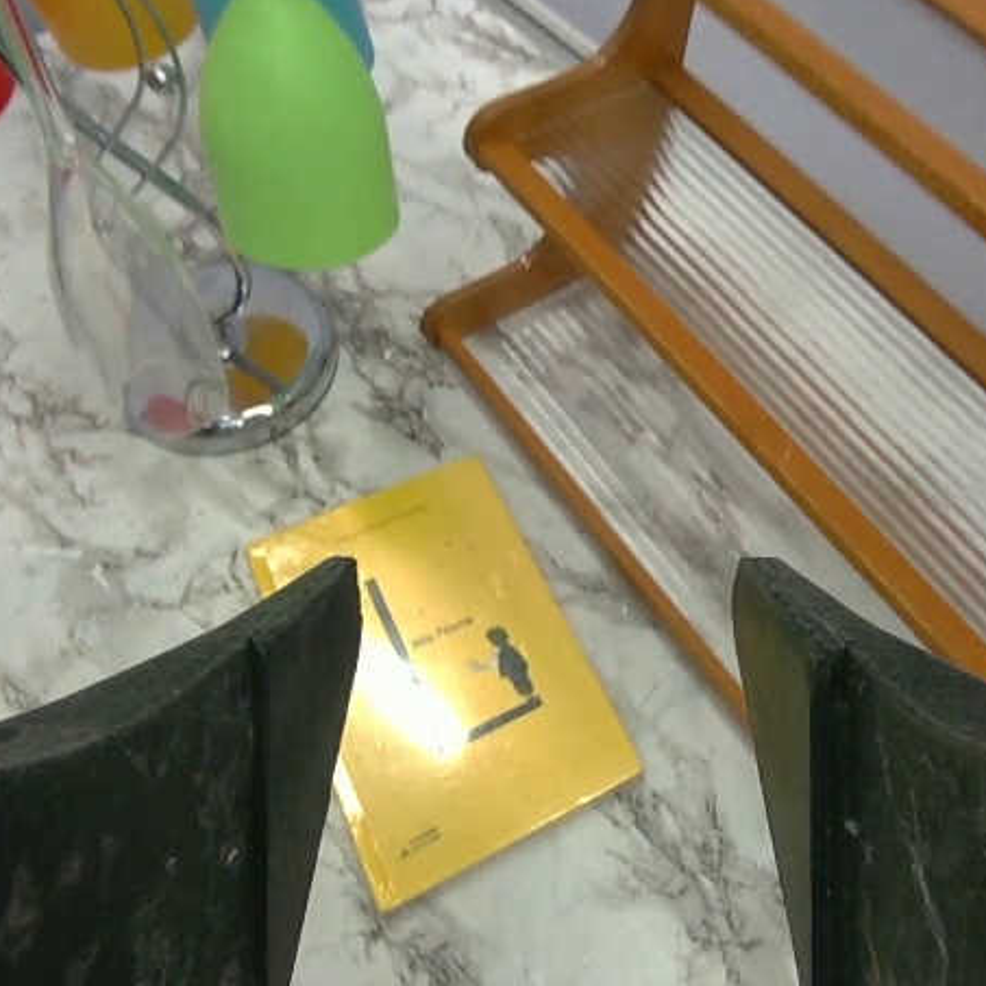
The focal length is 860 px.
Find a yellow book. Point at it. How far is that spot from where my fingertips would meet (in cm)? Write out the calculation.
Where the fingertips would meet: at (548, 573), depth ~ 14.9 cm
Yellow book: at (484, 730), depth ~ 45.7 cm
Forward = object depth - fingertip depth = 45.7 - 14.9 = 30.8 cm
Right of the fingertips ~ -4.8 cm
Down from the fingertips ~ 12.2 cm
Distance = sqrt(forward**2 + right**2 + down**2) = sqrt(30.8**2 + (-4.8)**2 + 12.2**2) = 33.5 cm
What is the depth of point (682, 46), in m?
0.51
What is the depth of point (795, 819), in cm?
11.2
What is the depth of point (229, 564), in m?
0.51
